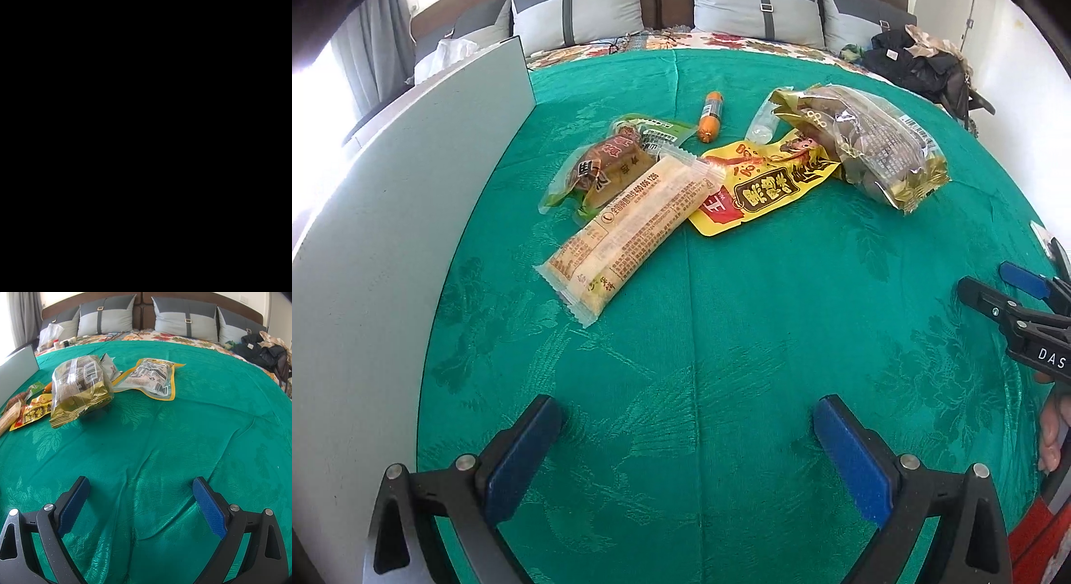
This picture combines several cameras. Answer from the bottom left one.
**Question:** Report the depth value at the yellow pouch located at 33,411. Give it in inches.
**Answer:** 6.2in

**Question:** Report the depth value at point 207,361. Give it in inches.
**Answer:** 12.1in

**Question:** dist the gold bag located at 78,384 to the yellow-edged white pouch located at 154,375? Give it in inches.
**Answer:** 4.4in

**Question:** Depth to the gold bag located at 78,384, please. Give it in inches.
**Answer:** 4.6in

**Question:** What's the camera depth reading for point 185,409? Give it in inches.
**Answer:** 6.9in

